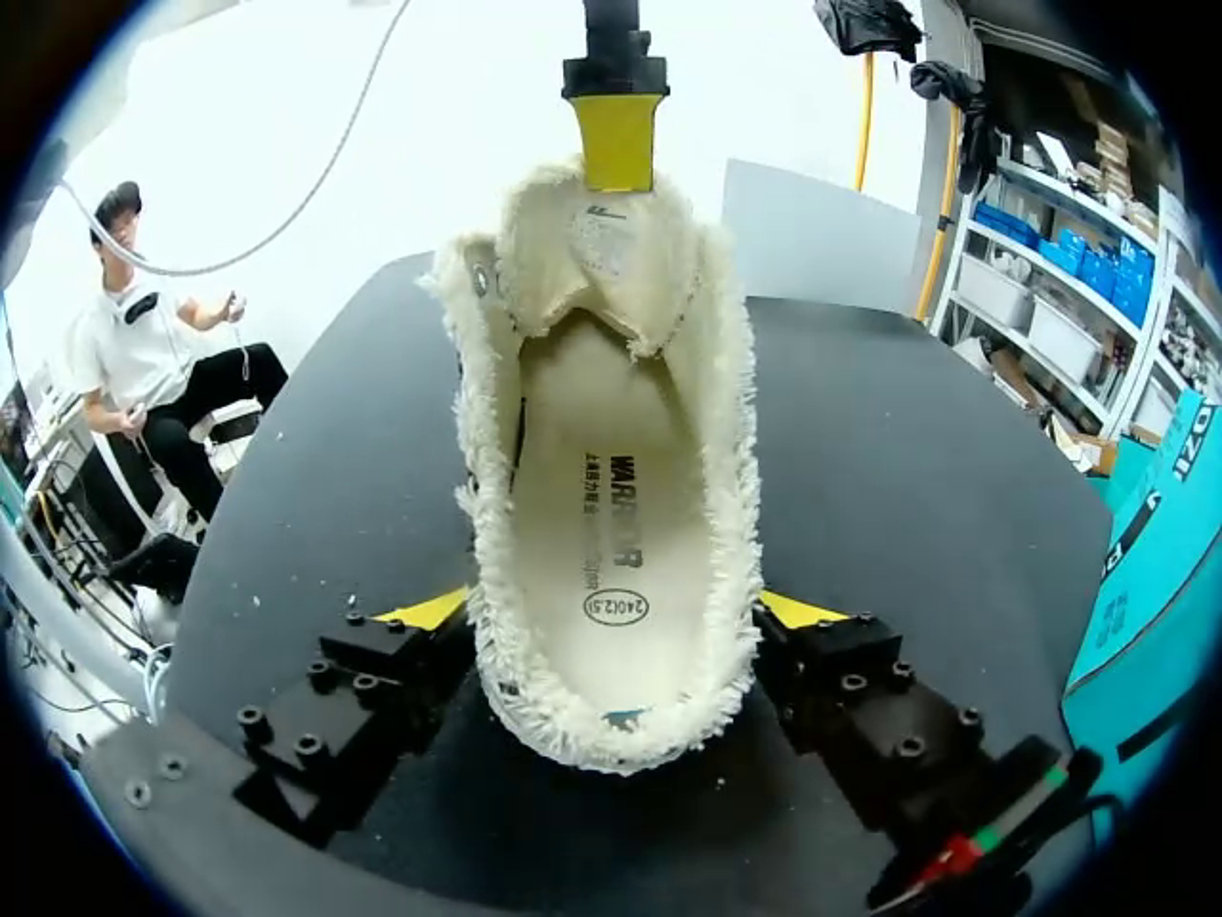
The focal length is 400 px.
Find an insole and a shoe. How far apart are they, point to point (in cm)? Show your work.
Insole: at (608, 497), depth: about 12.6 cm
Shoe: at (575, 612), depth: about 10.1 cm
Offset across the image: about 2.9 cm
Depth offset = 12.6 - 10.1 = 2.5 cm
Straight-line distance = sqrt(offset across the image^2 + depth offset^2) = sqrt(2.9^2 + 2.5^2) = 3.8 cm
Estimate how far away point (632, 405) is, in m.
0.142
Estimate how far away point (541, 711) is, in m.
0.066
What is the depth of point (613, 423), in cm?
14.0
